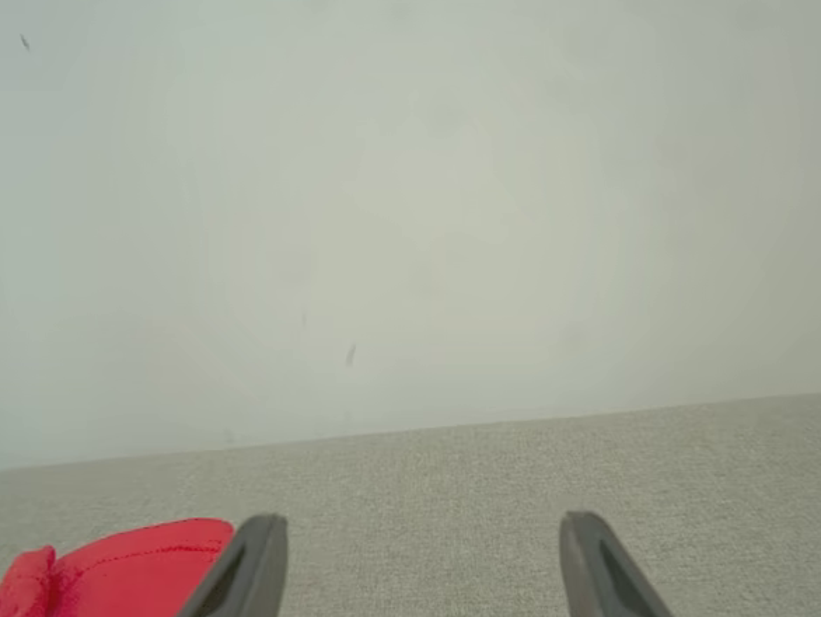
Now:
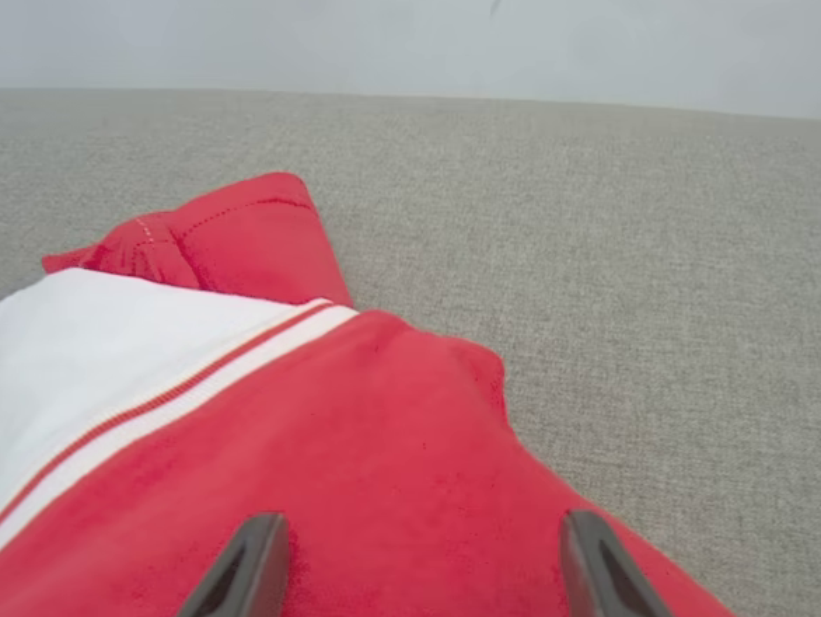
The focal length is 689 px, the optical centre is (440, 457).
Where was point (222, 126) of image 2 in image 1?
[124, 501]
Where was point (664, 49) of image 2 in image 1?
[495, 368]
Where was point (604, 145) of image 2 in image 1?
[459, 469]
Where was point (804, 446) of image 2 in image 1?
out of view
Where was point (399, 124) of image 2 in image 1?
[284, 475]
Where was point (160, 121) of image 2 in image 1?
[66, 502]
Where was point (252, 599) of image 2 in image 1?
on the gripper
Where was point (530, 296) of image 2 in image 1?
out of view
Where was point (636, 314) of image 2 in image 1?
out of view
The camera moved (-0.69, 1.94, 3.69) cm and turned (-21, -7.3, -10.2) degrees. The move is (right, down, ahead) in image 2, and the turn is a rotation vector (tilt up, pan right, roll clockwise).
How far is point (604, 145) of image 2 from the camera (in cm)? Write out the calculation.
In image 1: (459, 469)
Lens distortion: small
Corrected for the turn = (459, 469) rotated by (21, 7.3, 10.2) degrees = (573, 218)
Shift in y = 218 − 145 = 73 px
Pixels from centre = 218 − 457 = -239 px
Depth = (focal length × move down − pixels from centre × move ahead) / shift = (689 × 1.94 − (-239) × 3.69) / 73 = (1336.66 − (-881.91)) / 73 = 2218.57 / 73 = 30.4 cm
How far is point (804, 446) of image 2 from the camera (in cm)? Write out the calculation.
In image 1: out of view, so can't triangulate
Depth ≈ 18.2 cm
